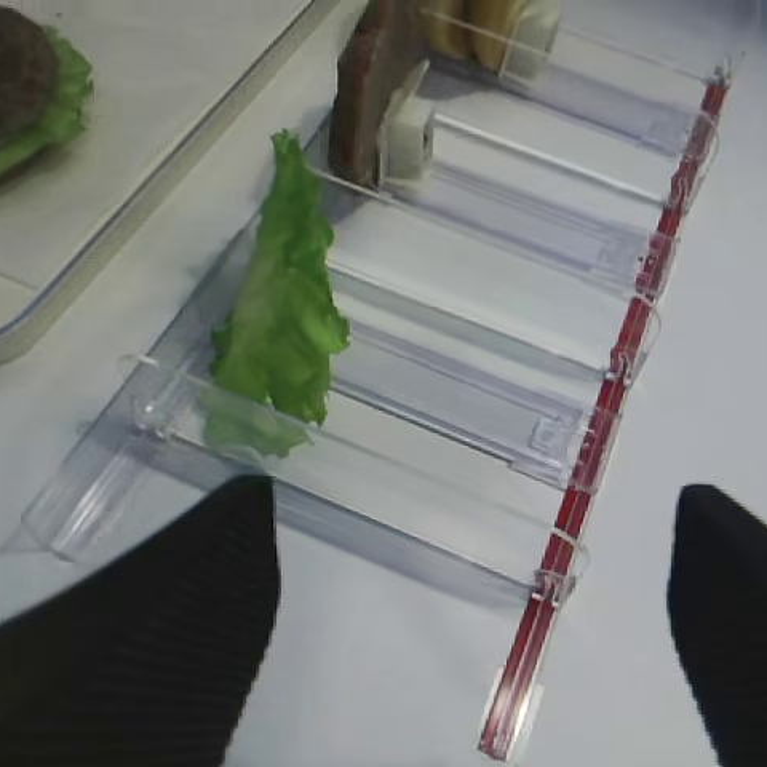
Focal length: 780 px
Project the fingertip-to-red strip at [539, 615] vector onto the approach axis: how long is it (cm)?
approx. 12.9 centimetres

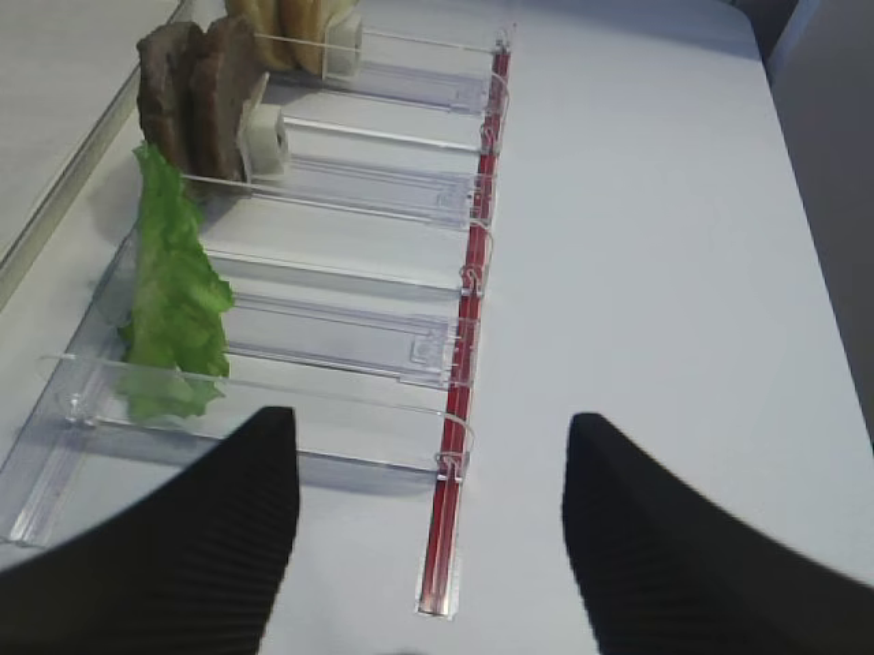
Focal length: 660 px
Project the fingertip-to-red strip at [447, 494] vector onto the approach axis: how long is it (cm)?
approx. 13.8 centimetres

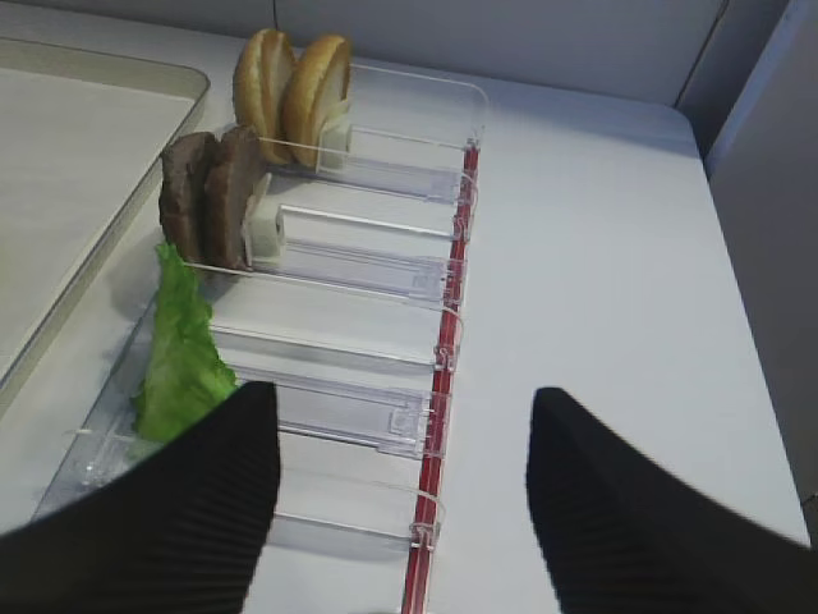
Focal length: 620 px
Project the fingertip-to-red strip at [418, 569] vector onto the approach axis: how long is it (cm)?
approx. 12.6 centimetres

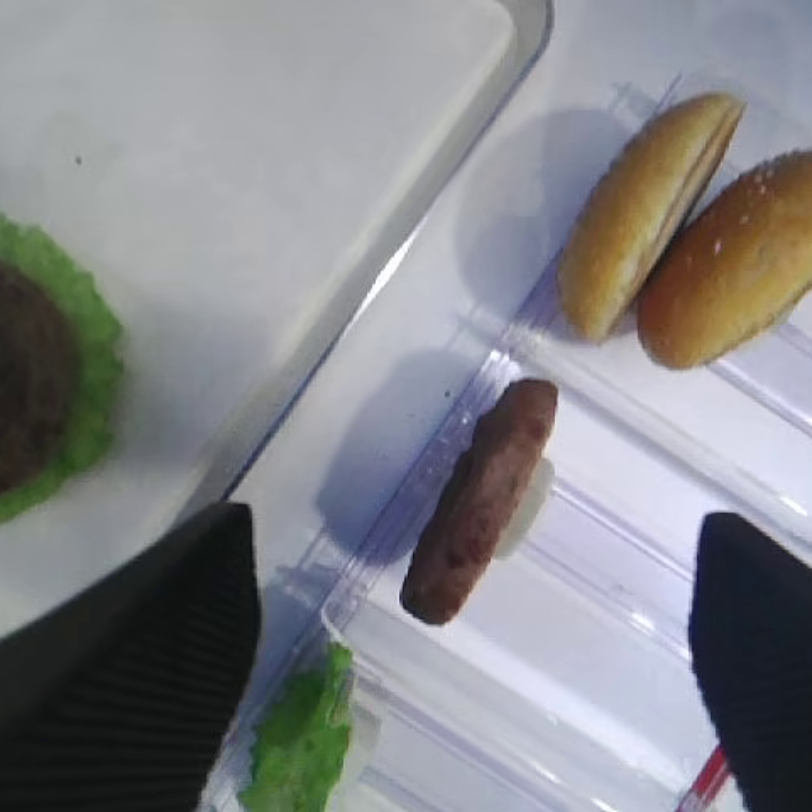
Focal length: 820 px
Project the fingertip-to-patty at [10, 356] vector onto the approach axis: how long is it (cm)?
approx. 16.2 centimetres

